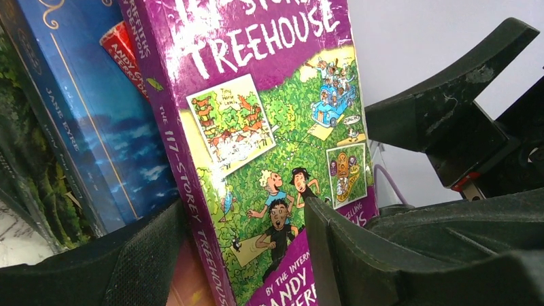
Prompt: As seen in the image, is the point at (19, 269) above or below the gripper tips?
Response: below

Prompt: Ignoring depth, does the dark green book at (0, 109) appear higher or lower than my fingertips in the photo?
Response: higher

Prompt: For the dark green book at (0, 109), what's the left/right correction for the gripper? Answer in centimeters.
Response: 13.3 centimeters to the left

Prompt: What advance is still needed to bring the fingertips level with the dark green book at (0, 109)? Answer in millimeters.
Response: ~46 millimeters

